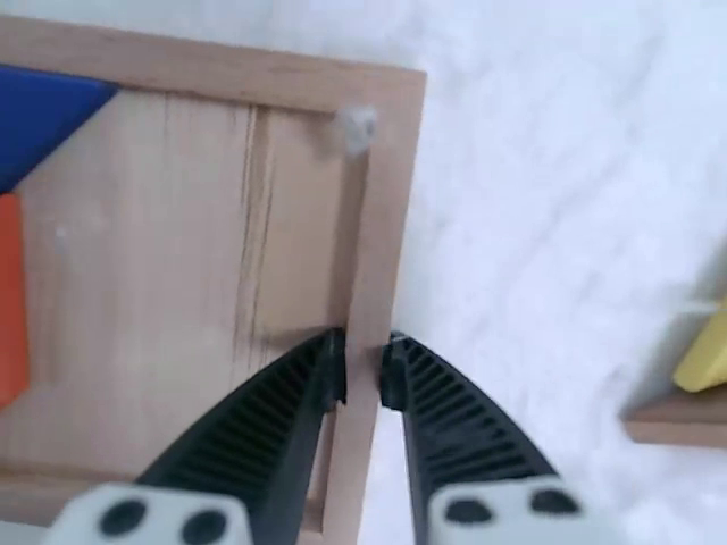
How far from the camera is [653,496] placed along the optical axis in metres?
0.138

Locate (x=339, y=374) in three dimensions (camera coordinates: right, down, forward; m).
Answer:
(-0.004, 0.025, 0.120)

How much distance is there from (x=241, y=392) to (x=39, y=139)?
0.071 m

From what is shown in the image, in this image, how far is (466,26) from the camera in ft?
0.366

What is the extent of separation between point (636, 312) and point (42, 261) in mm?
143

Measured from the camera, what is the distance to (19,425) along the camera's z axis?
13.7 centimetres

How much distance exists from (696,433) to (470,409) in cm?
6.1

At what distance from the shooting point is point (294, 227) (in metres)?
0.119

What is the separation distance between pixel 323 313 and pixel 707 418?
9.0 centimetres

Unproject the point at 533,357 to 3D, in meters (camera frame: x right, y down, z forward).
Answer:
(0.044, 0.023, 0.129)

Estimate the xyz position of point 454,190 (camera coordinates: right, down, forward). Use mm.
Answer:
(23, -17, 119)

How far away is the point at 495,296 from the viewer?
12.5 cm

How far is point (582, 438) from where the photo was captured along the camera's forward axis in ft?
0.441

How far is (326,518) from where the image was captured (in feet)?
0.452

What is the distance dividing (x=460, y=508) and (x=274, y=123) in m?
0.083

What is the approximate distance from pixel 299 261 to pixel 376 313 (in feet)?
0.072

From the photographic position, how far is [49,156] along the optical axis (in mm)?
116

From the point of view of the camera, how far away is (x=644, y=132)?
11.5 cm
